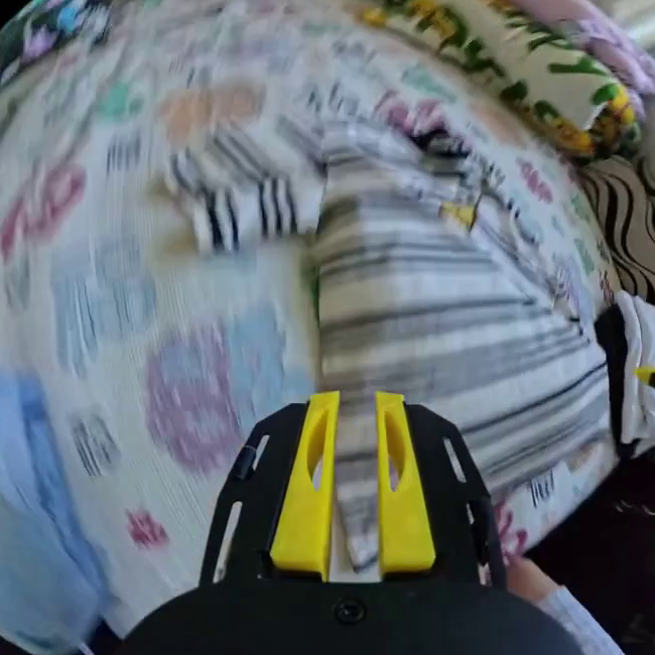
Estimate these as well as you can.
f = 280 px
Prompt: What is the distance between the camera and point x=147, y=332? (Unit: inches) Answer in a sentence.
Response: From the viewpoint of this photo, point x=147, y=332 is 9.0 in away.

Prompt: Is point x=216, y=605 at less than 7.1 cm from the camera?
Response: Yes.

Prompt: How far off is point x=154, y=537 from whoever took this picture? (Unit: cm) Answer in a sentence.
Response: Looking through the camera, point x=154, y=537 is about 17.3 cm away.

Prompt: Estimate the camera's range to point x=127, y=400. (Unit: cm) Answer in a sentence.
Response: From where the picture was taken, point x=127, y=400 is about 20.6 cm away.

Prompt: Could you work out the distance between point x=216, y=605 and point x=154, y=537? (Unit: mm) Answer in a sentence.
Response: The actual distance between point x=216, y=605 and point x=154, y=537 is close to 220 mm.

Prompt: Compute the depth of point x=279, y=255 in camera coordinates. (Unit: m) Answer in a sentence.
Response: Along the camera's viewing axis, point x=279, y=255 is 0.279 m out.

